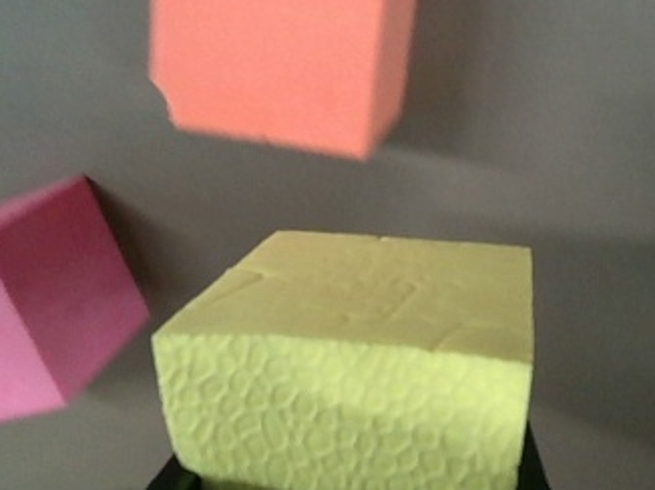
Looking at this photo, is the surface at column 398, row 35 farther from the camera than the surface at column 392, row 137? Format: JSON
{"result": false}
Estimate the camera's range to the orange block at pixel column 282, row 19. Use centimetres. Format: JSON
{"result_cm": 18.9}
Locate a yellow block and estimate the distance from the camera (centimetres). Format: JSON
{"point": [356, 398], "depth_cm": 12.0}
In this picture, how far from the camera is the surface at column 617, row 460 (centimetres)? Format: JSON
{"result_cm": 28.0}
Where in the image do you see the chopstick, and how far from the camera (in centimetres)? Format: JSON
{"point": null, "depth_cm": null}
